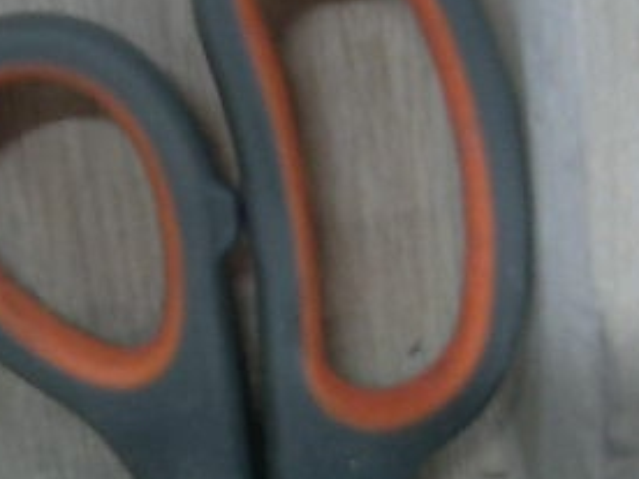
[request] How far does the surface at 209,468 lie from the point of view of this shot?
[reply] The camera is 13.4 centimetres from the surface at 209,468.
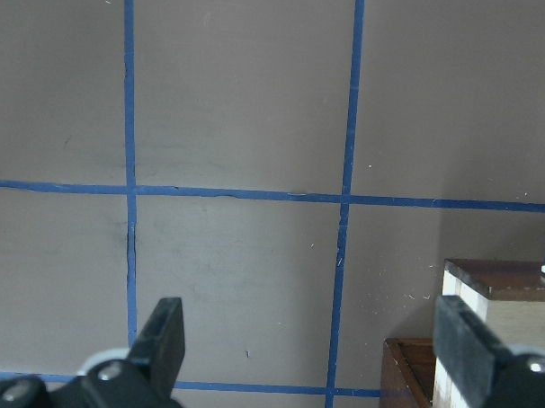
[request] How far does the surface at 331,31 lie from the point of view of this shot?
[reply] The camera is 44.0 centimetres from the surface at 331,31.
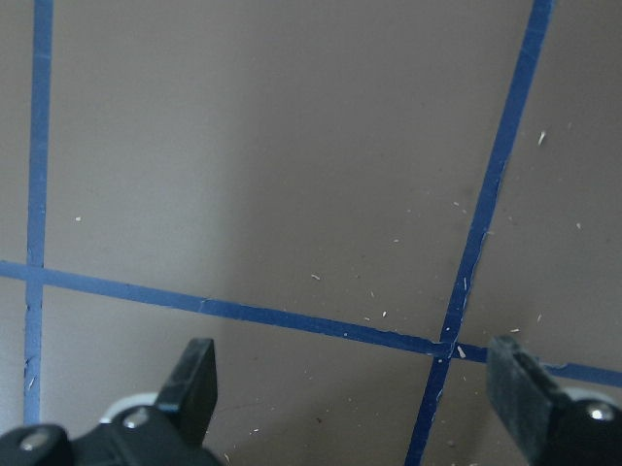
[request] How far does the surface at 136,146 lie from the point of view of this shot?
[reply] The camera is 24.2 centimetres from the surface at 136,146.
